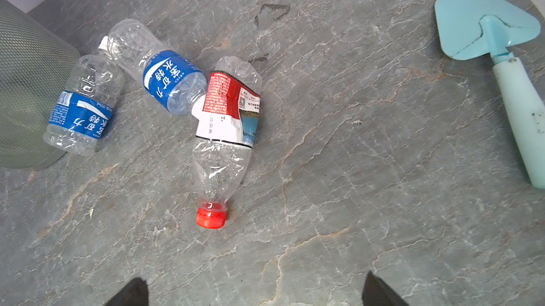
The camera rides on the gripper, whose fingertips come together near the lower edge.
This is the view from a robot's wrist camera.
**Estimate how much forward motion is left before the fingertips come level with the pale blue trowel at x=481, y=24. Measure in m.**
About 0.185 metres.

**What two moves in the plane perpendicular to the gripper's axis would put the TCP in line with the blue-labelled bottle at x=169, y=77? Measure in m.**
Move 0.096 metres to the left and 0.022 metres up.

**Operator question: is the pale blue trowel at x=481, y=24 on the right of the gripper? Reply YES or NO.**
YES

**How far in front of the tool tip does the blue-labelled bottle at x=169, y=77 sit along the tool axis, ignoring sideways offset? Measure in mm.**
Approximately 237 millimetres.

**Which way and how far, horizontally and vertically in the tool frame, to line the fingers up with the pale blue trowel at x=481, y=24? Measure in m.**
The in-plane displacement from the gripper axis to the pale blue trowel at x=481, y=24 amounts to 0.205 metres to the right and 0.077 metres up.

